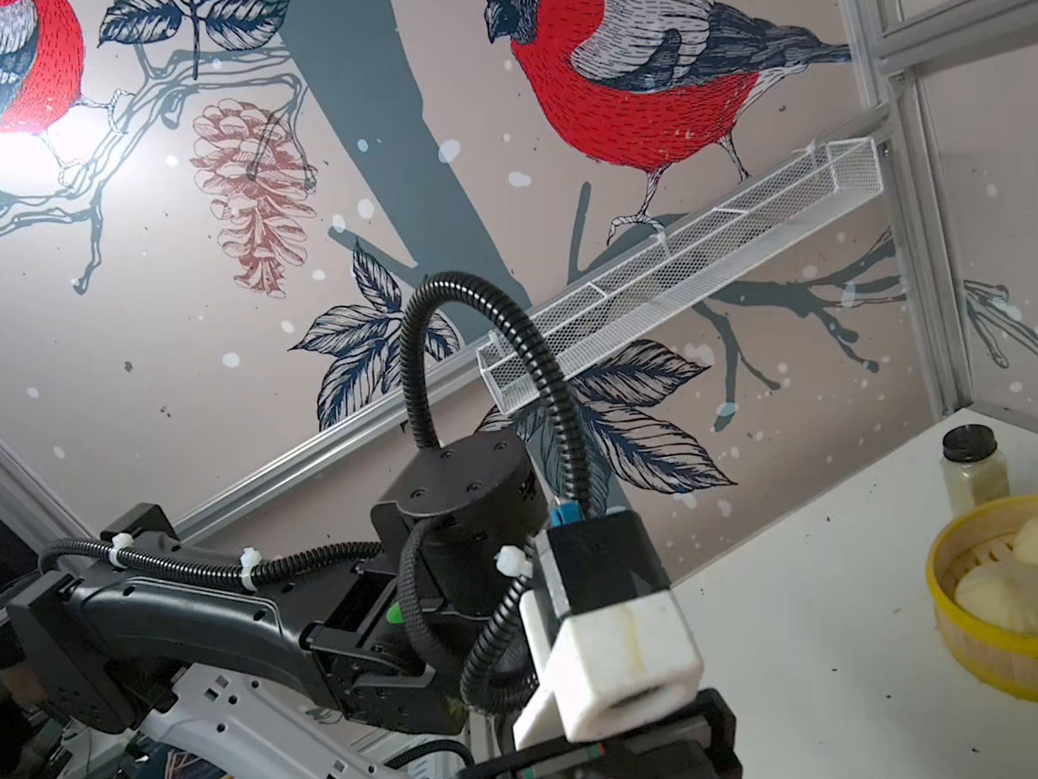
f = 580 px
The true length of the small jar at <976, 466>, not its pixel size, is 2.8 in.
